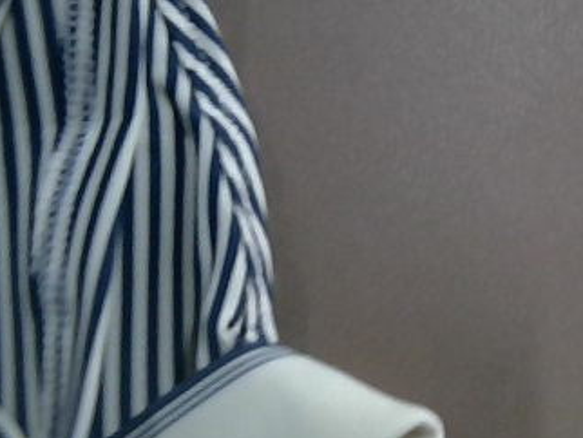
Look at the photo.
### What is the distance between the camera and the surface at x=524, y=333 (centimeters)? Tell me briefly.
In camera coordinates, the surface at x=524, y=333 has a depth of 20.2 centimeters.

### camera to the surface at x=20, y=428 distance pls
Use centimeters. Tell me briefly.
From the lens, the surface at x=20, y=428 is about 18.3 centimeters away.

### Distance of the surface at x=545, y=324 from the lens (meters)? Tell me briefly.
The surface at x=545, y=324 sits 0.203 meters from the camera.

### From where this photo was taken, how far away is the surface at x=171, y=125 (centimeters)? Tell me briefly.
The estimated depth of the surface at x=171, y=125 from the camera is 19.5 centimeters.

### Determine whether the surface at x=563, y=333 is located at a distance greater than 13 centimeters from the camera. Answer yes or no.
Yes

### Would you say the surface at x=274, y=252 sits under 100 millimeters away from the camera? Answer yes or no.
No

